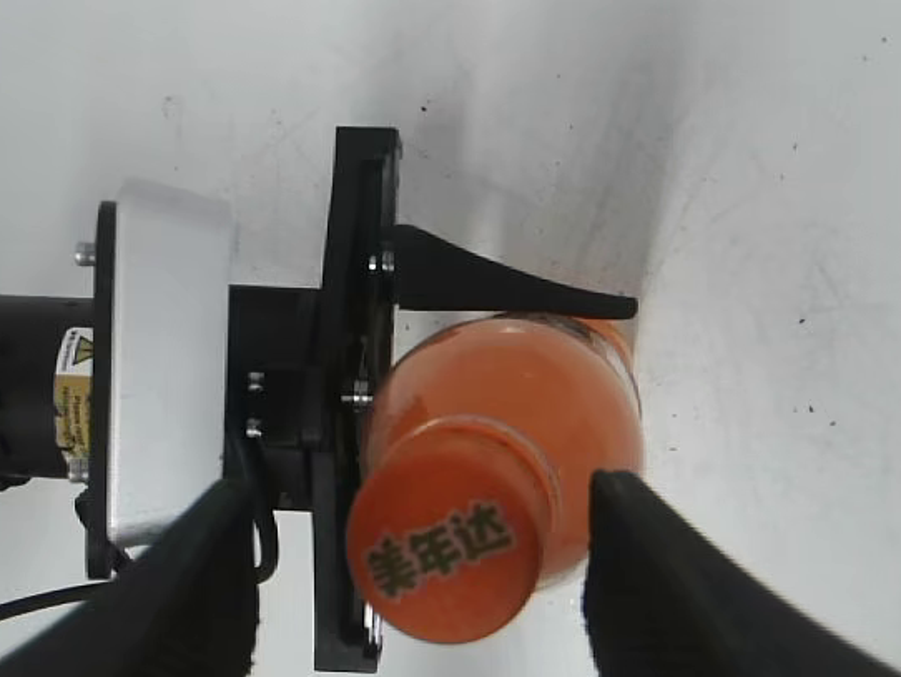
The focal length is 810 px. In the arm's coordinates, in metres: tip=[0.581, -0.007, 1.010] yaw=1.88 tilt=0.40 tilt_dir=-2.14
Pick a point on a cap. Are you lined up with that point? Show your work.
Cap: pixel (448, 554)
Spot straight below the gripper: (423, 540)
Error right in the picture ≈ 0.006 m
Error up in the picture ≈ 0.001 m
Picture right, in the arm's axes = (cos(yaw), sin(yaw)) = (cos(1.88), sin(1.88)) = (-0.304, 0.953)
Picture up, in the arm's axes = (-sin(yaw), cos(yaw)) = (-0.953, -0.304)
Move = error right × picture right + error up × picture up = 0.006 × (-0.304, 0.953) + 0.001 × (-0.953, -0.304) = (-0.003, 0.005) m
Target = tip + move = (0.581, -0.007) + (-0.003, 0.005) = (0.578, -0.002) m
Length of the move = √((-0.003)² + 0.005²) = 0.006 m
Lined up (within 0.02 m)? 0.006 < 0.02, so yes
